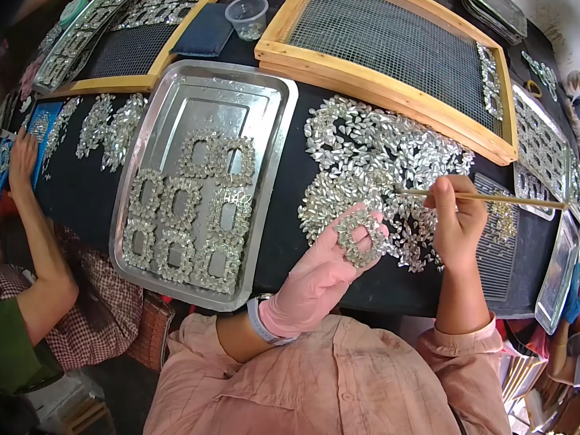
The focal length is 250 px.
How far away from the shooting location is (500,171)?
30.8 centimetres

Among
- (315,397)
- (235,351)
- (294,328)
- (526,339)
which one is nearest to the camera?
(315,397)

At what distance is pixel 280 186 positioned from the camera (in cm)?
28.9

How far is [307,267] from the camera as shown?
0.771 feet

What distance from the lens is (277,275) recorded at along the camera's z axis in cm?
28.6

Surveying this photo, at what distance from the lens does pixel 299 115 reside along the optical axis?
0.292 m

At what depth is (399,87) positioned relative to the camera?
0.257 m

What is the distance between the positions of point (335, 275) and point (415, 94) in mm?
247

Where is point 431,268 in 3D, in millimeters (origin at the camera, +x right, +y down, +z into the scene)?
(192, 70, 292)

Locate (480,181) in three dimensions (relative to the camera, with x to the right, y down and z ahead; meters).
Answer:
(0.301, -0.061, 0.303)

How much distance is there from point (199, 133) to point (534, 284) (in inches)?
26.29

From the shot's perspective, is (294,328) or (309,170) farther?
(309,170)

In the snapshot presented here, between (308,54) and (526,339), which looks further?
(526,339)

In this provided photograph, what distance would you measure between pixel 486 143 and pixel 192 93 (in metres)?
0.434

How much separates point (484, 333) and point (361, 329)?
0.612 ft

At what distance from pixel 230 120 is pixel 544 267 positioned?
675mm

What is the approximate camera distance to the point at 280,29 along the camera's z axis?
0.825 feet

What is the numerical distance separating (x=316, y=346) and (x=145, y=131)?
14.07 inches

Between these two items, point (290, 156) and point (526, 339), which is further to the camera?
point (526, 339)

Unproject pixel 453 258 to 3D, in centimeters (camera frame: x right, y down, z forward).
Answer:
(16.6, 4.2, 21.0)

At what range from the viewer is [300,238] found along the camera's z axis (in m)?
0.288

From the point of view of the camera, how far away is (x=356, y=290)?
291 mm

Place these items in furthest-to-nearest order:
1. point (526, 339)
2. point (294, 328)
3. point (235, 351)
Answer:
1. point (526, 339)
2. point (235, 351)
3. point (294, 328)
